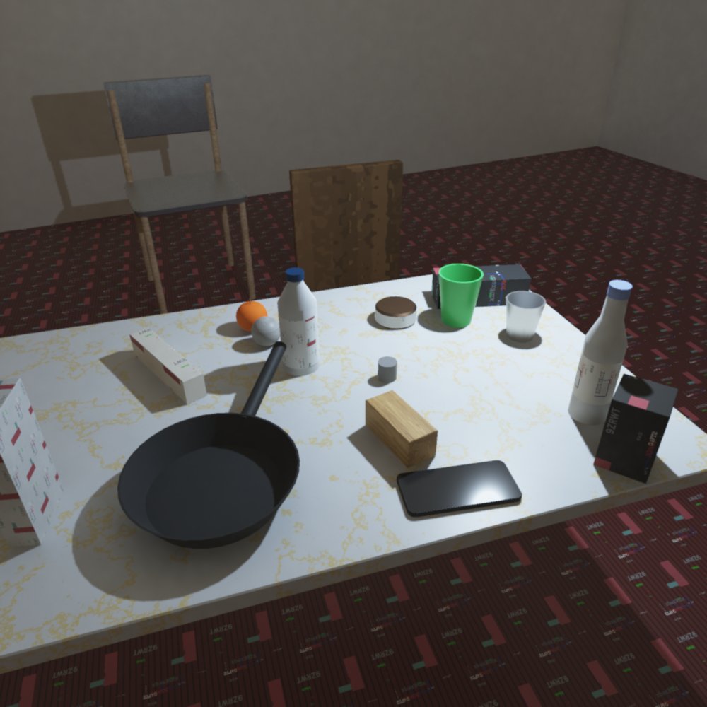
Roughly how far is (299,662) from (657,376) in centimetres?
155.8

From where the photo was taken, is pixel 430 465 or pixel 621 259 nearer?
pixel 430 465

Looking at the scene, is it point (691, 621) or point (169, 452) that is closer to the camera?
point (169, 452)

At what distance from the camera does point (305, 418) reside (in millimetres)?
956

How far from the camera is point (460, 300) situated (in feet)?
3.769

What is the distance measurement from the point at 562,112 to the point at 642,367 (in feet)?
9.890

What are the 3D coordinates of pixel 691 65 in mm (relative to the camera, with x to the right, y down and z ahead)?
(2217, -1888, 3875)

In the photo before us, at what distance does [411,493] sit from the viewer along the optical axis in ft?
2.641

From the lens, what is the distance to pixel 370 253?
8.356ft

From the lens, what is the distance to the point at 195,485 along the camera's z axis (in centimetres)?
82.8

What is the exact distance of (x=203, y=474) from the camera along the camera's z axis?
2.777 ft

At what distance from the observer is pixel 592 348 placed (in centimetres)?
87.1

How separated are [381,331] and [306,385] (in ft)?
0.742

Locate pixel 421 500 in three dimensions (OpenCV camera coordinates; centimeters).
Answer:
(9.2, 19.7, 79.5)

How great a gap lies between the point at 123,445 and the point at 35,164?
291.5 cm

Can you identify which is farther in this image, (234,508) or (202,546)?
(234,508)

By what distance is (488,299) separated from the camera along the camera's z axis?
125.3cm

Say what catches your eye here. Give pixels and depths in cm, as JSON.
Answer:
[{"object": "cylinder", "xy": [387, 369], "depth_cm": 101.8}, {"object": "box", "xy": [635, 427], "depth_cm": 79.5}]
